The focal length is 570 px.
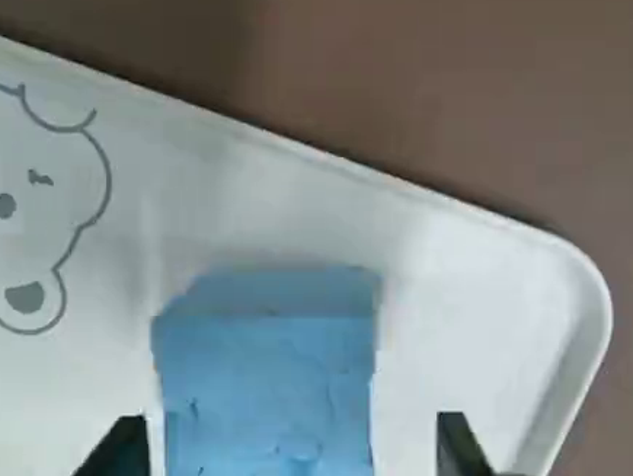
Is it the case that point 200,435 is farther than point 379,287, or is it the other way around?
point 379,287

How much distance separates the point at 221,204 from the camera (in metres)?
0.20

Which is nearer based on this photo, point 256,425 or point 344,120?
point 256,425

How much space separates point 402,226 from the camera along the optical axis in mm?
195

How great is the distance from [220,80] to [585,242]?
137 mm

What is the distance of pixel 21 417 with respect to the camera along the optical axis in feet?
0.71

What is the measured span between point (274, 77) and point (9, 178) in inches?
3.98

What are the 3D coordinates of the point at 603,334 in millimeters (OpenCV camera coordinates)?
(99, 33, 193)

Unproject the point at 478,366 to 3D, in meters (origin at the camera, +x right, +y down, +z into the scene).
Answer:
(0.058, 0.046, 0.201)

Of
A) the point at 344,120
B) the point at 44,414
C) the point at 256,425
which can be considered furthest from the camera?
the point at 44,414

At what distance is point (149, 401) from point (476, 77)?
165mm

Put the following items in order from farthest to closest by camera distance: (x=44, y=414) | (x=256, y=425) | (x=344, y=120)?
1. (x=44, y=414)
2. (x=344, y=120)
3. (x=256, y=425)

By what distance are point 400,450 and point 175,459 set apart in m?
0.09

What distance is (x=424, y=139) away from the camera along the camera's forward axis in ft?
0.63

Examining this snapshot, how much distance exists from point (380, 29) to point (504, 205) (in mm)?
73

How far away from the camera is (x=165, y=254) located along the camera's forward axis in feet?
0.66

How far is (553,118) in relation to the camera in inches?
7.36

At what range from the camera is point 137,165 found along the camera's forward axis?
0.649 feet

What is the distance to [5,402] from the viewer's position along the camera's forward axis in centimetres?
21.6

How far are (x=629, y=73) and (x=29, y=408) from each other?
0.808 feet

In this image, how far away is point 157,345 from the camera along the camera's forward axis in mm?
150

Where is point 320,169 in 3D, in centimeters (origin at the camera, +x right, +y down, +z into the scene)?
(0.2, -2.3, 19.4)
